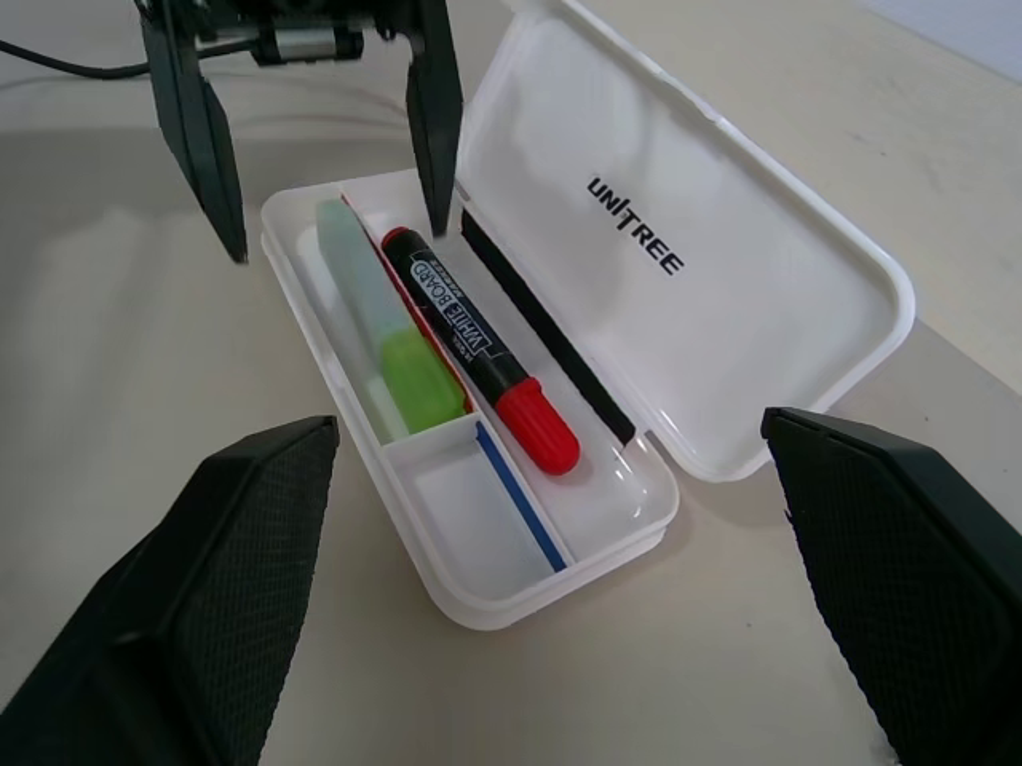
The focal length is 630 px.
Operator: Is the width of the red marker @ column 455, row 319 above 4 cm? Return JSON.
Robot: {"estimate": false}
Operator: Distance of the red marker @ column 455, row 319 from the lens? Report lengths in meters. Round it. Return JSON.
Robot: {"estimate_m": 0.23}
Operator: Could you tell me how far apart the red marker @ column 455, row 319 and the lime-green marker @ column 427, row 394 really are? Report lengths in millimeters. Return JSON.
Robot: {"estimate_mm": 38}
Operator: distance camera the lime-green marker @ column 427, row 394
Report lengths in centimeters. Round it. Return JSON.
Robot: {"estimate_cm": 20}
